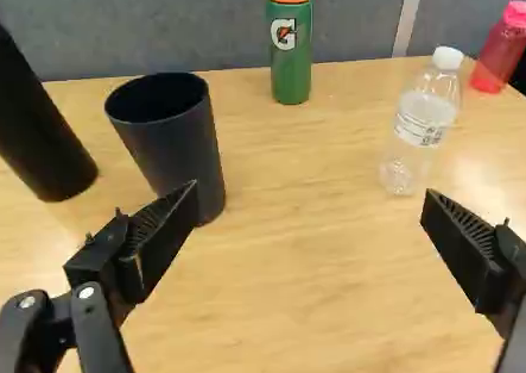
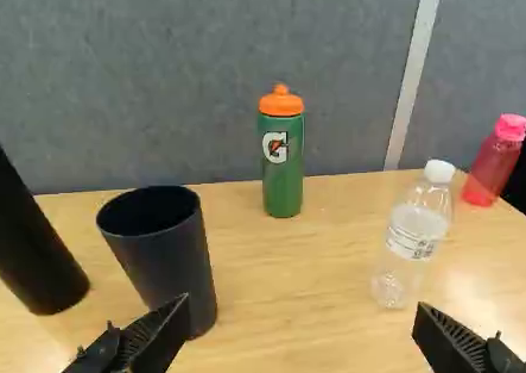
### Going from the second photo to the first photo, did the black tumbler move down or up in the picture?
up

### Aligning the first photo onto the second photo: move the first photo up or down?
down

